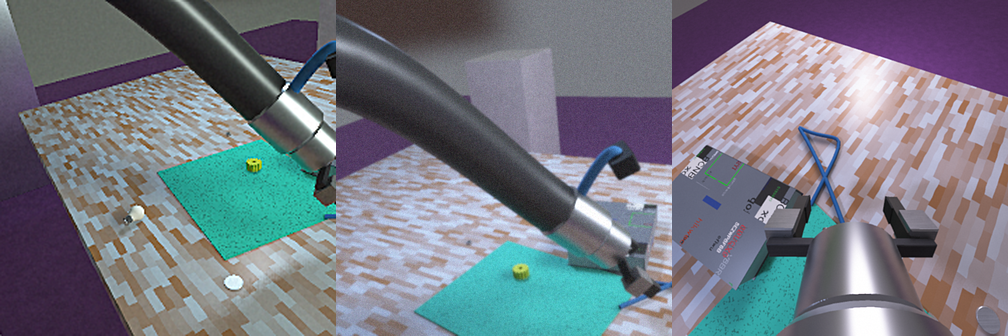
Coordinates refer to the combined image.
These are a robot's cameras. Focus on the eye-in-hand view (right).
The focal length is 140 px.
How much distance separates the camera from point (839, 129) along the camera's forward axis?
0.848ft

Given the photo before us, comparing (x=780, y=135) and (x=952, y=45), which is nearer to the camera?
(x=780, y=135)

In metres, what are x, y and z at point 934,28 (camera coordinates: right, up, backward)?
(1.205, 1.790, -1.792)

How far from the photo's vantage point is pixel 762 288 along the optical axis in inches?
6.81

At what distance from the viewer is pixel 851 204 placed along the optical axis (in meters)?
0.21

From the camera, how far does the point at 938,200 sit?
7.81 inches

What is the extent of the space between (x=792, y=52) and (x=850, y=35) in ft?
7.04

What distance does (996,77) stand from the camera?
4.580 ft

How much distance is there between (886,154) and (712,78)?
456 mm

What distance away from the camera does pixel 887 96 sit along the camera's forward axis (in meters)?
0.28

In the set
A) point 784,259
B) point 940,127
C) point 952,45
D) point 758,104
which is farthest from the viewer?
point 952,45

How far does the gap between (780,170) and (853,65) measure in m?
0.29

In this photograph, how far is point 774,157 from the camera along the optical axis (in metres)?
0.25

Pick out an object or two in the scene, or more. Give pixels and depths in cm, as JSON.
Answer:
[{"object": "book", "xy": [726, 213], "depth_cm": 18.1}, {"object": "coin", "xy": [988, 320], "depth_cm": 14.7}]

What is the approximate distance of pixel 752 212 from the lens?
0.18 meters

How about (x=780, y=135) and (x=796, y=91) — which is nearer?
(x=780, y=135)

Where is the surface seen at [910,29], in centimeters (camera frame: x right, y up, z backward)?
(92.2, 181.7, -182.7)

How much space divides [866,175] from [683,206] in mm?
260
